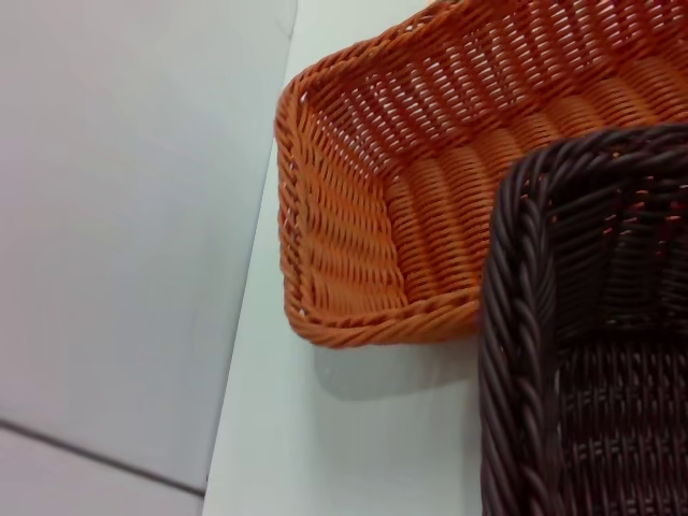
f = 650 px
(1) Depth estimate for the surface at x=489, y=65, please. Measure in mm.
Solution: ~462 mm
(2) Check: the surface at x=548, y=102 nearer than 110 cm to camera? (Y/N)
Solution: Y
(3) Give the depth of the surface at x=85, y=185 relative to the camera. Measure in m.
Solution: ~0.412 m
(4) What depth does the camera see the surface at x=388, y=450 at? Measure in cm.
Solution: ~40.4 cm
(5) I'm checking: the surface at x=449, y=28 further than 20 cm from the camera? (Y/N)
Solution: Y
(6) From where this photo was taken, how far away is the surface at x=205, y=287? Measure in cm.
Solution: ~50.5 cm
